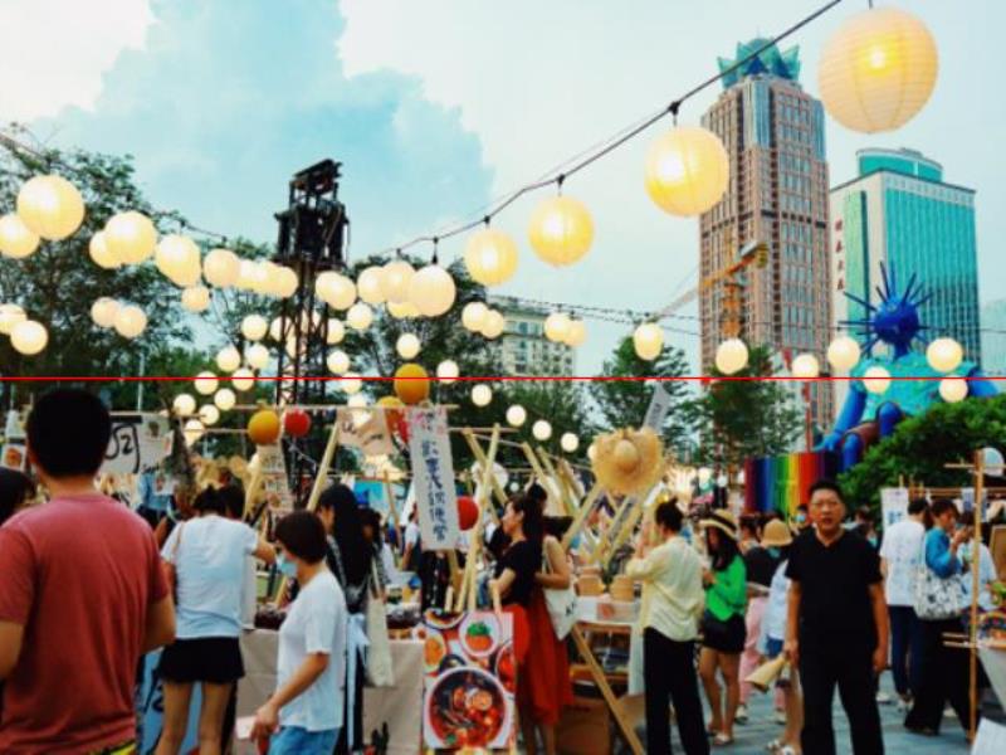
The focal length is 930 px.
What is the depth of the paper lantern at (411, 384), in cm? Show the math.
Edge pixels: (411, 363), (411, 405)
Physical size ~ 27.9 cm
Apparent size = 405 - 363 = 42 px
Distance = focal length * physical size / apparent size = 930 * 27.9 / 42 = 617.8 cm
